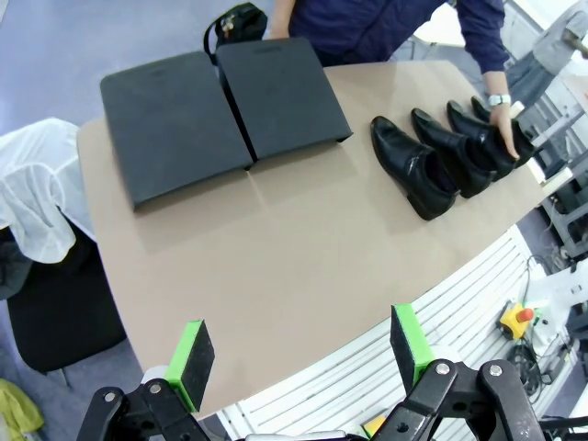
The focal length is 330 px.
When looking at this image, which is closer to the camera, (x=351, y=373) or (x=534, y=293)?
(x=351, y=373)

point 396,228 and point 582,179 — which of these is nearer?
point 396,228

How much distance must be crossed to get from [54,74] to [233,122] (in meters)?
1.946

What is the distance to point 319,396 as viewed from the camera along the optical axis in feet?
2.047

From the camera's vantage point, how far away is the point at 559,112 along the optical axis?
2.548 meters

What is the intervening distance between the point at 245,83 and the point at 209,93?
0.246 ft

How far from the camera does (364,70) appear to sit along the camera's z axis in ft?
2.770

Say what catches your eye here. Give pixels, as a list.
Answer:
- black bag (234, 21)

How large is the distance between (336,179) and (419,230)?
207 mm

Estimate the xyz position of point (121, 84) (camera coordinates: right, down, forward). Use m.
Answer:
(-0.309, -0.251, 0.490)

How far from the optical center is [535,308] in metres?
0.796

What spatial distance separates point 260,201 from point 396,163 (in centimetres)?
30.1

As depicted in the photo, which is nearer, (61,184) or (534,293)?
(61,184)

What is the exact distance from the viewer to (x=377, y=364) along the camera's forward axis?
68.0 cm

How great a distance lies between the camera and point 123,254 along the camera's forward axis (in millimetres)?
500

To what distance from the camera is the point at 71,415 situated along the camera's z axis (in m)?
0.999

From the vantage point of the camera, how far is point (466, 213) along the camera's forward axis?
740mm

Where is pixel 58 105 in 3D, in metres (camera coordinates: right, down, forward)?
(-1.408, -0.722, 1.503)
